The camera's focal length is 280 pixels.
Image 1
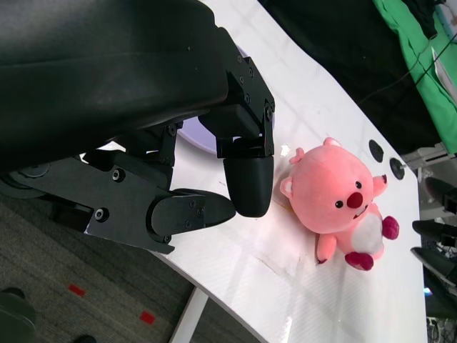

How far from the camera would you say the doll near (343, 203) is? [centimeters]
35.6 cm

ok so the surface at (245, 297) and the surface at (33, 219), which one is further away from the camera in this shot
the surface at (33, 219)

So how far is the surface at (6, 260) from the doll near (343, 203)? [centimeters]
80.4 cm

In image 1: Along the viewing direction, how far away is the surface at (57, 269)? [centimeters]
75.9 cm

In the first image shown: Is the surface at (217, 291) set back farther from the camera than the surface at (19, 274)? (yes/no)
no

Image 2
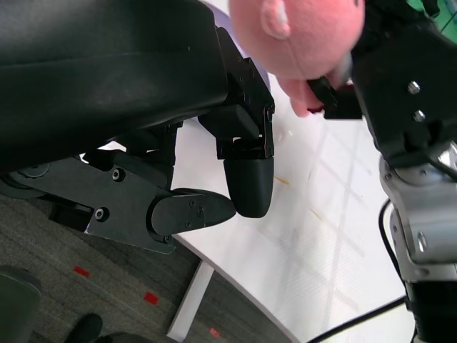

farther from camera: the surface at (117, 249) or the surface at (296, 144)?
the surface at (117, 249)

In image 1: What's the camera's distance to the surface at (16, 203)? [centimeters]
75.0 cm

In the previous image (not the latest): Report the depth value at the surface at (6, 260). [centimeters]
70.1 cm

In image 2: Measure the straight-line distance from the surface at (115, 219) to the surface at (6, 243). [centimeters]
87.9 cm

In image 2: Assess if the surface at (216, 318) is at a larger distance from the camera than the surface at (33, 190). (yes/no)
yes

